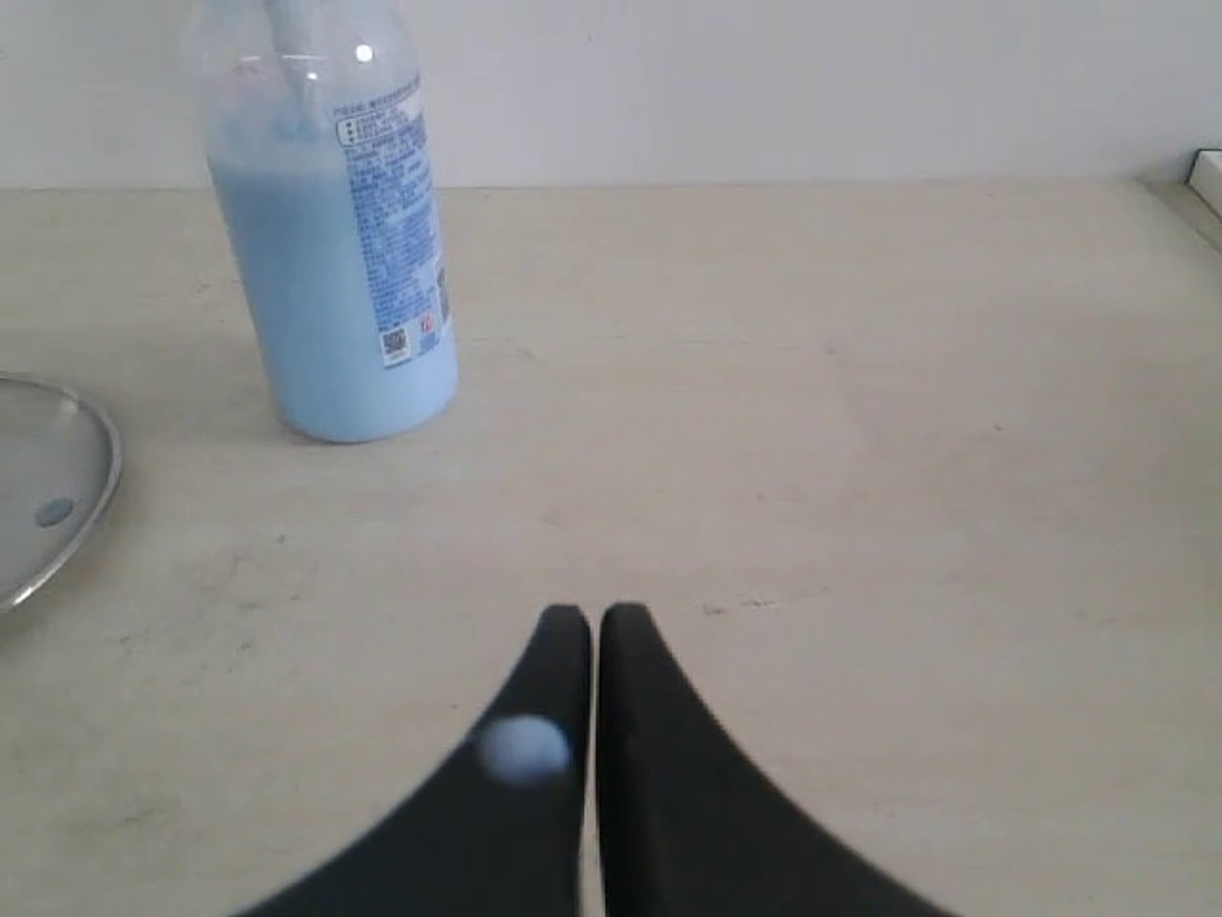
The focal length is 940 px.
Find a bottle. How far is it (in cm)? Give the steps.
Position in the image: (354, 247)
Edge pixels: (227, 229), (437, 199)
Size in pixels = √((437 − 227)² + (229 − 199)²) = 212 px
True size ≈ 8.2 cm
Distance = focal length × true size / size in pixels = 940 × 8.2 / 212 = 36.4 cm
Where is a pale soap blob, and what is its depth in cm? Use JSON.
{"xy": [526, 747], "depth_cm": 8.2}
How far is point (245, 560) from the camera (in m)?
0.367
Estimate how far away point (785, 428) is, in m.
0.427
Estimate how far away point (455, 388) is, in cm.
45.1
